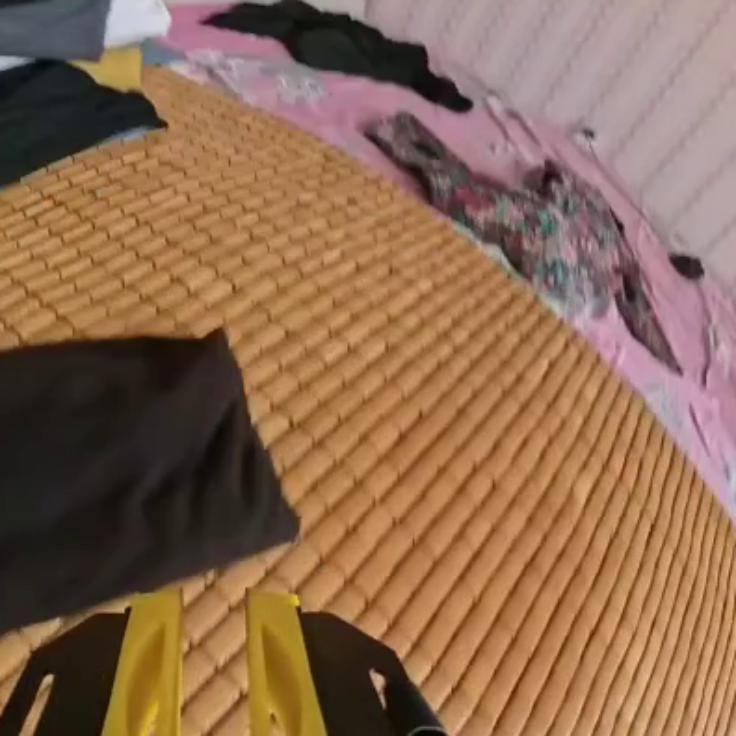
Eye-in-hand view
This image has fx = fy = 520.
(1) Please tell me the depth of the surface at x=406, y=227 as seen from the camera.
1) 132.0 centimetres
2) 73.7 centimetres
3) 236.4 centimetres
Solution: 2)
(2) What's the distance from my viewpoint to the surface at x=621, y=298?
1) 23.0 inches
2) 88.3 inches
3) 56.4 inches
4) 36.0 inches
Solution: 4)
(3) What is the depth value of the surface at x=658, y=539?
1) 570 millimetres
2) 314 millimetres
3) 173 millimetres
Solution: 1)
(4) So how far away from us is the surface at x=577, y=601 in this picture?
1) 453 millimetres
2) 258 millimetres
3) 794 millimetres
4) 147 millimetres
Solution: 1)
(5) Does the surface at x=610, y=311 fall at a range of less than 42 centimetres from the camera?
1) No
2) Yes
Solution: 1)
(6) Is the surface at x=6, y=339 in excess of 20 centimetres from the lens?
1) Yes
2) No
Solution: 1)
